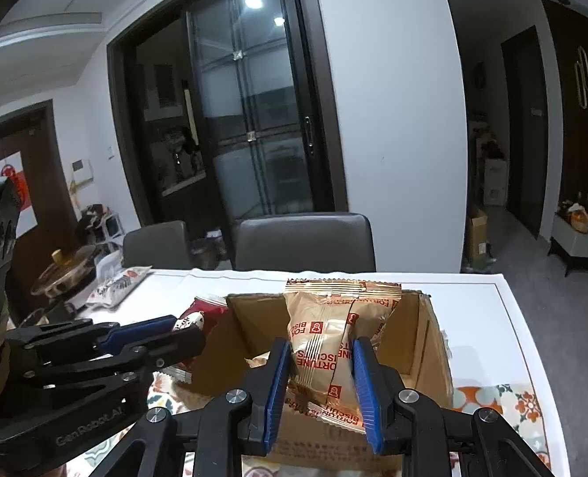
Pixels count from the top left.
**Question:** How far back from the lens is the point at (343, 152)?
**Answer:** 123.9cm

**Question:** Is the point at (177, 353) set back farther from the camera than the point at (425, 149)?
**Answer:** No

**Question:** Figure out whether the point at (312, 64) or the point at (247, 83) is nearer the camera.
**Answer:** The point at (312, 64)

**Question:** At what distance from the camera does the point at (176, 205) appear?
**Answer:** 222.1cm

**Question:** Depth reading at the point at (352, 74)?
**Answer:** 105.9cm

